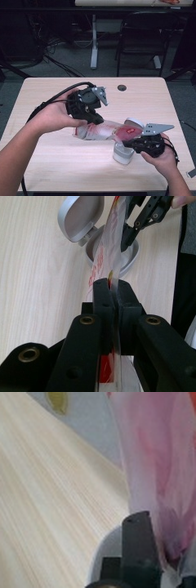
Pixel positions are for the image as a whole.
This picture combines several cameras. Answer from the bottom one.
Order the surface at (151, 568) and the surface at (20, 465) by distance to the camera: which is closest? The surface at (151, 568)
Is the surface at (57, 578) nearer the camera than the surface at (20, 405) is? Write 1 for yes and 0 for no. 1
Distance of the surface at (29, 428) relative to the surface at (85, 531)? Around 18.9cm
Is the surface at (26, 578) out past 10cm from the camera? Write 1 for yes and 0 for no. 1
distance from camera to the surface at (85, 531)? Around 27.9cm
Find the distance between the surface at (57, 578) and the surface at (151, 568). Around 18.9cm
Estimate how far from the lens the surface at (29, 428) is. Around 41.8cm
